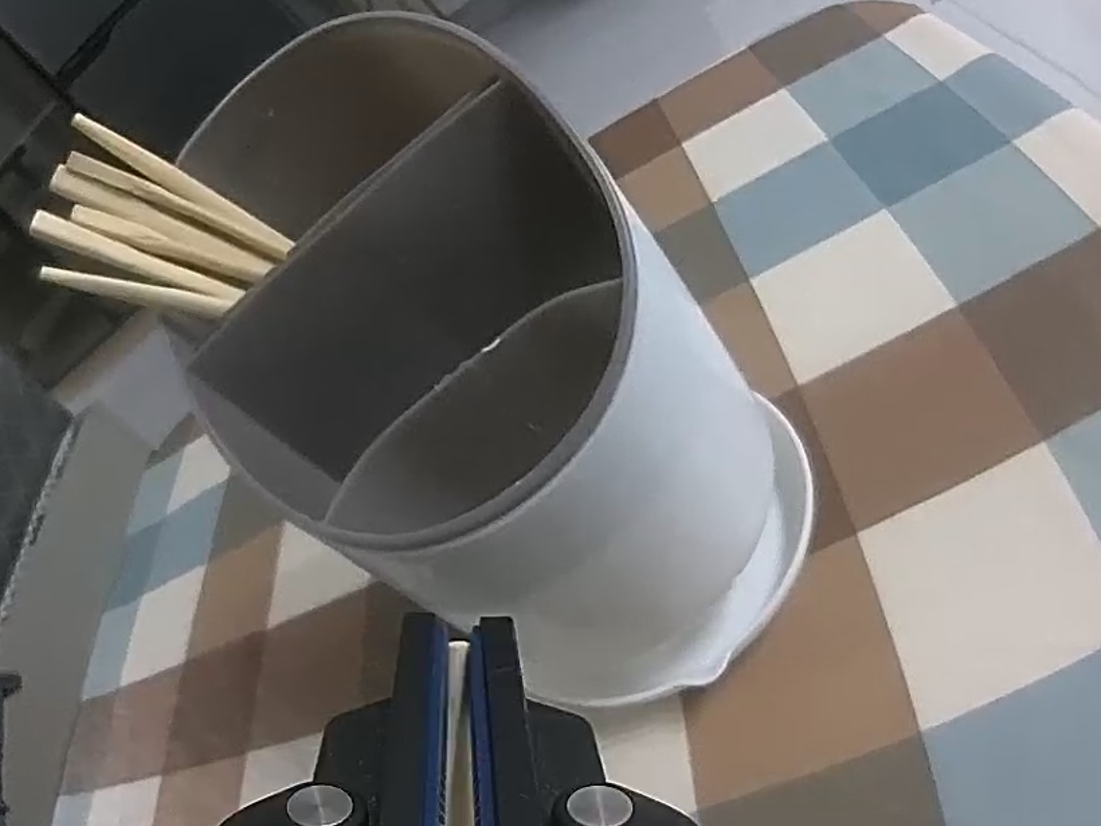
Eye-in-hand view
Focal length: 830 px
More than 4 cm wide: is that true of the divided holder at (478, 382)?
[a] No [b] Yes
[b] Yes

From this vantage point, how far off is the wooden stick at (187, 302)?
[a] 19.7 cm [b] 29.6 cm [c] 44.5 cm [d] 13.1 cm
[a] 19.7 cm

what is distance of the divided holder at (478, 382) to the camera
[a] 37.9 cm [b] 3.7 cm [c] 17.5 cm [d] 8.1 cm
[c] 17.5 cm

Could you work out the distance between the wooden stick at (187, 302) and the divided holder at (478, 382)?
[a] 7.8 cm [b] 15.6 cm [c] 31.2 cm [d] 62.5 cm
[a] 7.8 cm

